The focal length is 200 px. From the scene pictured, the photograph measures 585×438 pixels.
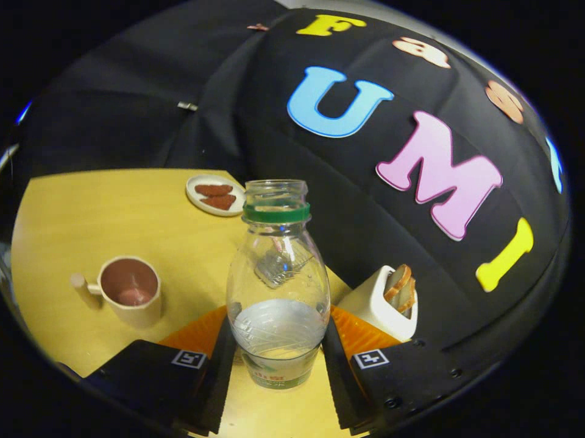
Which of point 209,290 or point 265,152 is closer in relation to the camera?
point 209,290

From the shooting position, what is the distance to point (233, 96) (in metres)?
0.73

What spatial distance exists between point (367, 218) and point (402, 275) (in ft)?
0.96

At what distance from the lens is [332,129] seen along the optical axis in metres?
0.56

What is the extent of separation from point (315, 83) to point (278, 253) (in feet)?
2.41

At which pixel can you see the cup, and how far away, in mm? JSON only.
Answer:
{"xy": [131, 291], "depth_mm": 203}

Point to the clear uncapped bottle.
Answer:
[278,286]

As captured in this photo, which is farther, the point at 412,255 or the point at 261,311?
the point at 412,255

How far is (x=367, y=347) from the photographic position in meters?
0.08

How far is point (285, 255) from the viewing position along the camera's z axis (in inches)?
3.58

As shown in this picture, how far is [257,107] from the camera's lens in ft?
2.23

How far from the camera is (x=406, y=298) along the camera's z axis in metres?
0.28

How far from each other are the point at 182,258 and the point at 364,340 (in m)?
0.38

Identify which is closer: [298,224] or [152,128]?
[298,224]

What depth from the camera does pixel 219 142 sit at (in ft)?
2.66

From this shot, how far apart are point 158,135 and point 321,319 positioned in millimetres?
1065

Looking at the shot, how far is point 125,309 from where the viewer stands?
0.14m

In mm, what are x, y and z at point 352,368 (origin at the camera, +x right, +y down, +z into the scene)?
(28, 74, 60)

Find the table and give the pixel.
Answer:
[69, 243]

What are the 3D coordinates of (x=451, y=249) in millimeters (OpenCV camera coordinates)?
(461, 91, 432)
